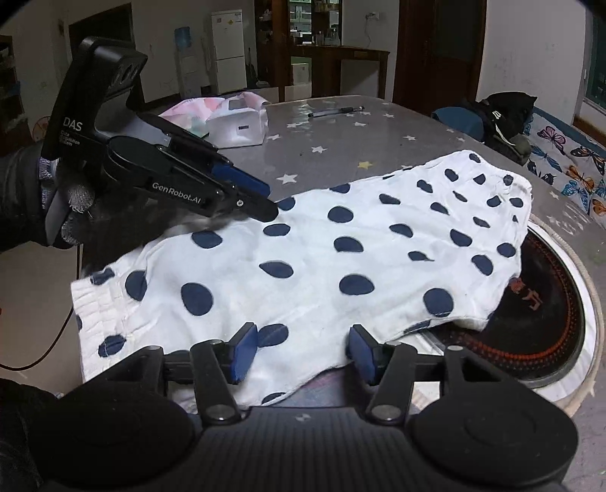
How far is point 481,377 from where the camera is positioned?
0.069 metres

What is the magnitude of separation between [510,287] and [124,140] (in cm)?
33.5

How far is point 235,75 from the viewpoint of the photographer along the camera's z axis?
3.589 m

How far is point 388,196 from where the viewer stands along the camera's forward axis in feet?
0.911

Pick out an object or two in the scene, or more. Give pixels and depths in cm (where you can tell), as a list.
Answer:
- white tissue pack (239, 129): 37.9 cm
- pen (335, 111): 52.3 cm
- round dark hotplate (549, 295)
- grey star-print table (360, 133): 43.8 cm

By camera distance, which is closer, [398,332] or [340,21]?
[398,332]

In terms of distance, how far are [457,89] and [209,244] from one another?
251.3 cm

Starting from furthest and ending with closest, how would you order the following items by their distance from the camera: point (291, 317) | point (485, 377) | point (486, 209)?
point (486, 209), point (291, 317), point (485, 377)

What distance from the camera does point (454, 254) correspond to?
21.0 centimetres

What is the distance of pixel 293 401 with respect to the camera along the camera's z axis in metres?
0.141

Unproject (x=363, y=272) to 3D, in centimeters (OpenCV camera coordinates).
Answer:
(4.2, 0.8, 19.4)

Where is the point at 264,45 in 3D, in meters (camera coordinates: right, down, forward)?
(-0.629, -3.506, 3.540)

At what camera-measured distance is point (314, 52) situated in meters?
1.969

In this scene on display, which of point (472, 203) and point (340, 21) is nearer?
point (472, 203)

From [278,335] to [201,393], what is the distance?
0.315 feet

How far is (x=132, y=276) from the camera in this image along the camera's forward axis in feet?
0.530

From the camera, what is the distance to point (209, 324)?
0.484ft

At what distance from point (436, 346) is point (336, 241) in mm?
111
